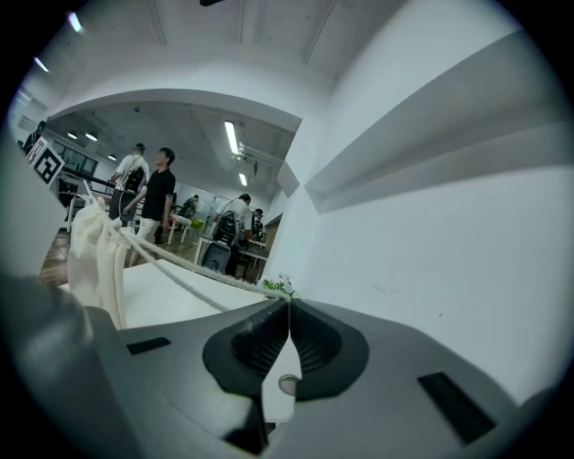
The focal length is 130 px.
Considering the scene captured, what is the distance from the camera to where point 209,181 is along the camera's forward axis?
18.107 ft

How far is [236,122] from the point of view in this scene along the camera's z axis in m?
2.382

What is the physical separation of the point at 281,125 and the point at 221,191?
5.412 meters

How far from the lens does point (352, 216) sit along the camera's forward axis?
574 millimetres

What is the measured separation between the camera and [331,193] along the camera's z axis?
2.796 ft

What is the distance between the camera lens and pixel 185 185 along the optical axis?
526.4 centimetres

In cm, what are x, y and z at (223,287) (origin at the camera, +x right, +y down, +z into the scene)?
(-34.7, 30.5, 66.3)

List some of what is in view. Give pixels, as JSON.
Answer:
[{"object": "bag", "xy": [94, 261]}, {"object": "string", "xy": [180, 263]}]

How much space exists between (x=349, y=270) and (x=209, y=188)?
21.829 ft

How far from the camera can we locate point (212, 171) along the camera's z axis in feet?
18.312

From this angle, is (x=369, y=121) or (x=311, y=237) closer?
(x=369, y=121)

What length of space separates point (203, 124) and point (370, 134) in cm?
492.7

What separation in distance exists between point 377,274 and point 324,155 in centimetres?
65.5

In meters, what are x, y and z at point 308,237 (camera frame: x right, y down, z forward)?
(0.145, 0.041, 0.916)

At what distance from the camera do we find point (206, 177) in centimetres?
550.2

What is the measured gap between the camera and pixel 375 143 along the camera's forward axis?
0.365 metres

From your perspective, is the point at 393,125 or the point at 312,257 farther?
the point at 312,257

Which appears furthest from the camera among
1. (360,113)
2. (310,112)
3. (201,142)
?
(201,142)
